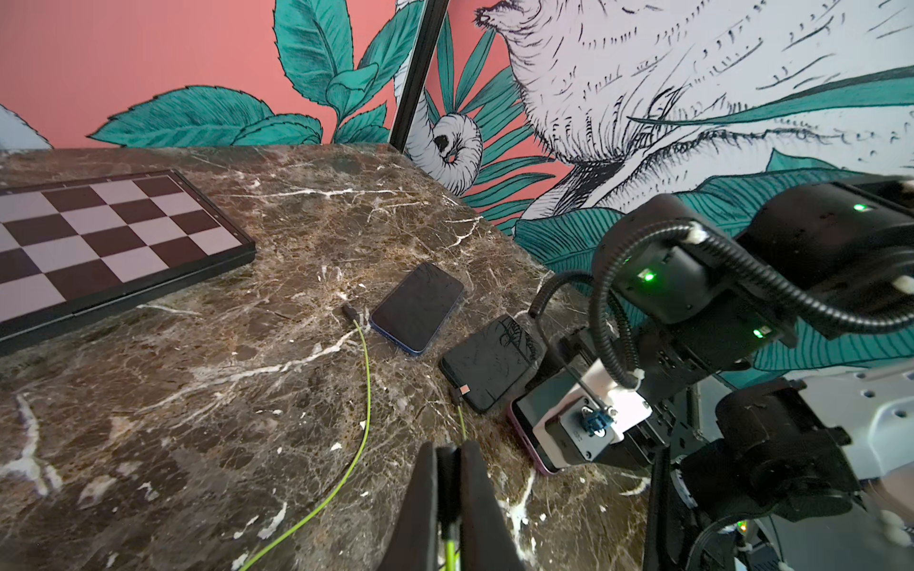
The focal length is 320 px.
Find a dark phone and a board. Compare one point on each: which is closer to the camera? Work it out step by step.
Dark phone: at (411, 314), depth ≈ 38.5 cm
Board: at (106, 242), depth ≈ 27.1 cm
Compare the depths: 27.1 < 38.5
Answer: board
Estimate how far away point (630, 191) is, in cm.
57.8
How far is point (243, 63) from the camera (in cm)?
48.8
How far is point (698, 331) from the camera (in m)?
0.228
